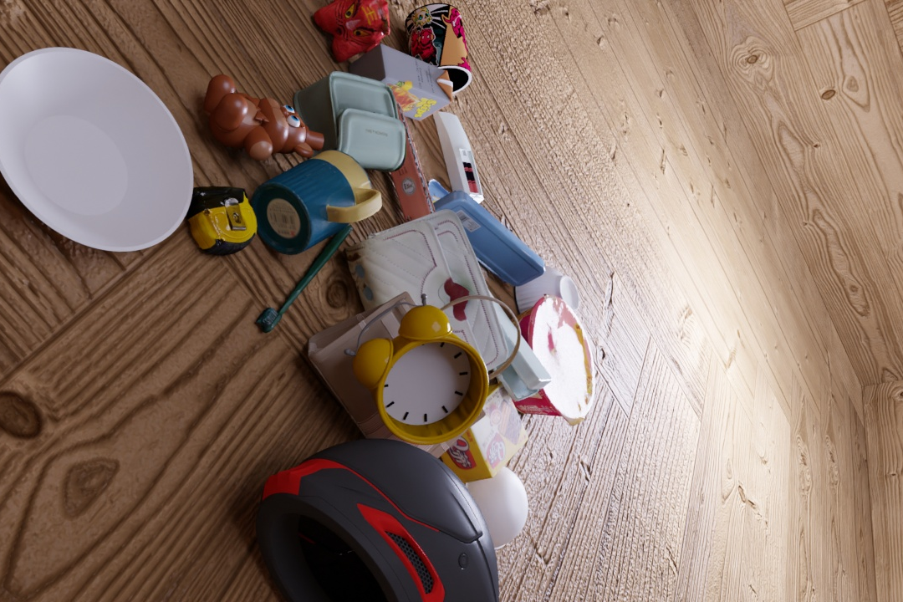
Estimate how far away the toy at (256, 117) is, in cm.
78.0
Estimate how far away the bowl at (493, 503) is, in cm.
96.1
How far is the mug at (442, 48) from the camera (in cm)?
110.0
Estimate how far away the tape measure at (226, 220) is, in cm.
73.1
